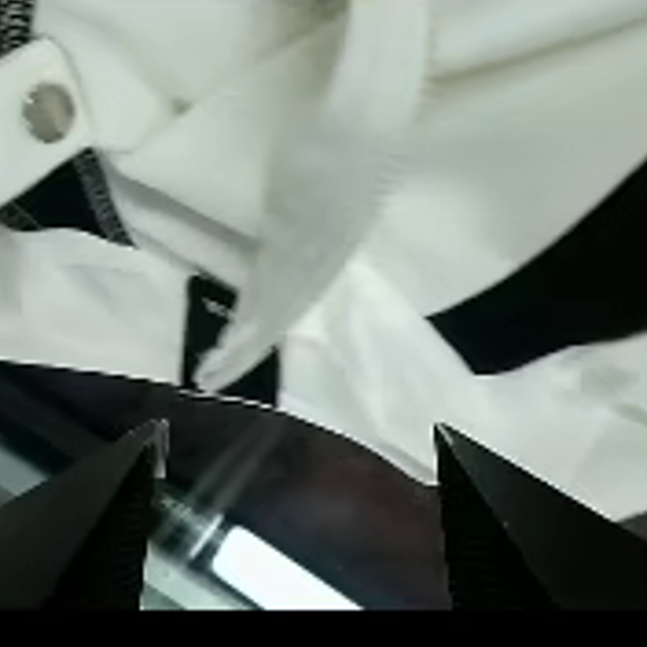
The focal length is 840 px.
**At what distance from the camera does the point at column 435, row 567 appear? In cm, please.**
around 27.2 centimeters

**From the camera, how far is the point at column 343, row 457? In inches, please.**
around 10.8 inches

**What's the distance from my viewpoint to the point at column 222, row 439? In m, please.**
around 0.285 meters

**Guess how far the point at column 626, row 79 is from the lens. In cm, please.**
around 21.4 centimeters

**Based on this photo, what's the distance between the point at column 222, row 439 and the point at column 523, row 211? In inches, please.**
around 5.0 inches

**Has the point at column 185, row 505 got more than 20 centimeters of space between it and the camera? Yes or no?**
yes

